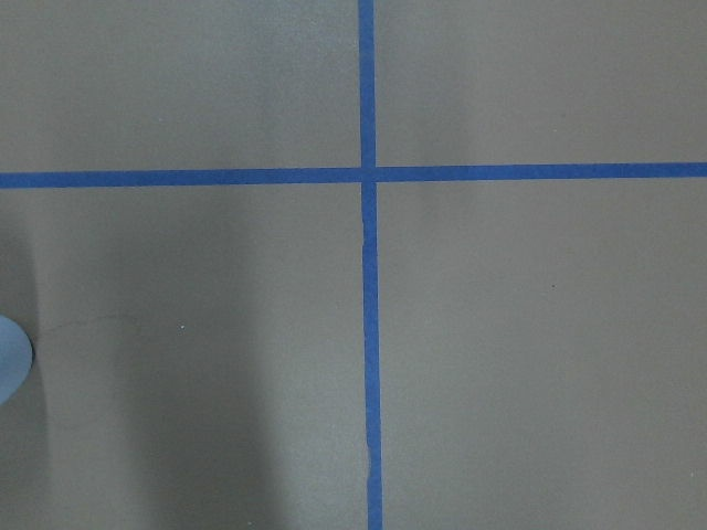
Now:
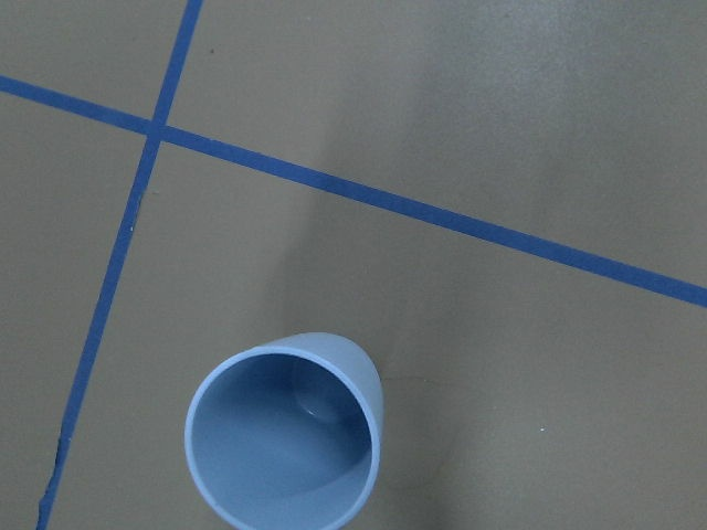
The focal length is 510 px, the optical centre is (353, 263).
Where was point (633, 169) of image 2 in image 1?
[177, 92]
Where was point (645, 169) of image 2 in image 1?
[186, 89]
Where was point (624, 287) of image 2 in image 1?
[205, 189]
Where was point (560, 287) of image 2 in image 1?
[156, 206]
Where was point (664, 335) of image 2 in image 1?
[248, 216]
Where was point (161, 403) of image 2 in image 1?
out of view
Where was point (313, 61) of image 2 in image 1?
out of view
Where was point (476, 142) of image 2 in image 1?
[43, 108]
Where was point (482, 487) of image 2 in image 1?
[156, 392]
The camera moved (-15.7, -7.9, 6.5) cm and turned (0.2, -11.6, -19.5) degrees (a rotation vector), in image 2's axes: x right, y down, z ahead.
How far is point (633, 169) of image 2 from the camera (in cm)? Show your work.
Match in image 1: (177, 92)
Lens distortion: small
With the camera's turn undone = (177, 92) rotated by (-0.2, 11.6, 19.5) degrees = (348, 70)
Shift in x = 348 - 633 = -285 px
Pixels from centre = 348 - 353 = -5 px
Depth = (focal length * move right - pixels from centre * move ahead) / shift = (510 * (-15.7) - (-5) * 6.5) / (-285) = (-8007 - (-32.5)) / (-285) = -7974.5 / (-285) = 28.0 cm
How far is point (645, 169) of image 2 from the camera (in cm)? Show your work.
Match in image 1: (186, 89)
Lens distortion: small
With the camera's turn undone = (186, 89) rotated by (-0.2, 11.6, 19.5) degrees = (357, 69)
Shift in x = 357 - 645 = -288 px
Pixels from centre = 357 - 353 = 4 px
Depth = (focal length * move right - pixels from centre * move ahead) / shift = (510 * (-15.7) - 4 * 6.5) / (-288) = (-8007 - 26) / (-288) = -8033 / (-288) = 27.9 cm
